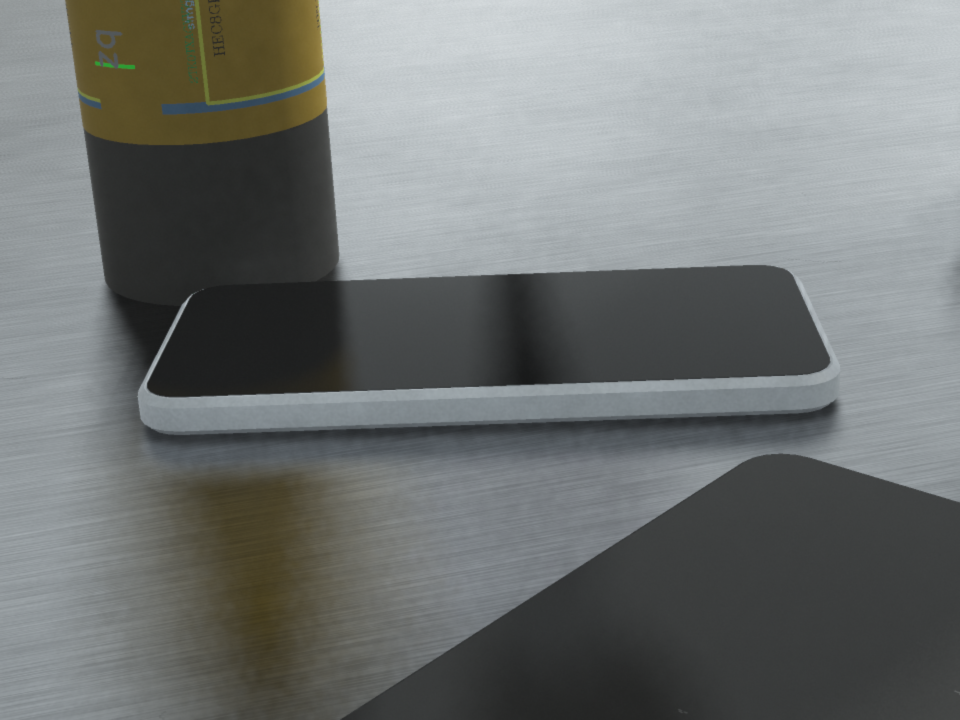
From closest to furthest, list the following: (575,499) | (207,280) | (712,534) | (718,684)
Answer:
(718,684) → (712,534) → (575,499) → (207,280)

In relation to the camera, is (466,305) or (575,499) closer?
(575,499)

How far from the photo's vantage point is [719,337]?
1.152 ft

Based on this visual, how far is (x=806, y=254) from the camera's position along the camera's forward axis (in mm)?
421

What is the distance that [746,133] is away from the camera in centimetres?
52.7

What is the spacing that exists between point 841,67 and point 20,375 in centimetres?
34.3

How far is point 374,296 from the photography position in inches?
15.11

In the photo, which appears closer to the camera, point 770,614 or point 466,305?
point 770,614

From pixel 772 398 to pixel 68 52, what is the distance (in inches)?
17.46

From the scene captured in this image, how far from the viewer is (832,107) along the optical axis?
0.552 m

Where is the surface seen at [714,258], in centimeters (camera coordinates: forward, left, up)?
(42.1, -5.8, 2.5)

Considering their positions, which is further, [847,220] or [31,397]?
[847,220]

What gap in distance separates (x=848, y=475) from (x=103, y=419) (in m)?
0.152

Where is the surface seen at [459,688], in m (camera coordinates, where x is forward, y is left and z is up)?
(0.236, 0.003, -0.046)

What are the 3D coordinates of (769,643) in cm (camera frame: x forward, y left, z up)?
(24.3, -4.2, -4.1)

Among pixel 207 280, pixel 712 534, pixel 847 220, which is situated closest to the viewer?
pixel 712 534

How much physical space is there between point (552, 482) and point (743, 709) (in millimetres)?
90

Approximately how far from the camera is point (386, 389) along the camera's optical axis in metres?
0.335

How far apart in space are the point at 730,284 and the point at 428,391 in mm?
84

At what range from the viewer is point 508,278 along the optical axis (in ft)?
1.281

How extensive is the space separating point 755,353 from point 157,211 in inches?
5.81

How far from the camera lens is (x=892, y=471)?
30.9 cm

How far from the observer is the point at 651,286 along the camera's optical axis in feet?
1.251
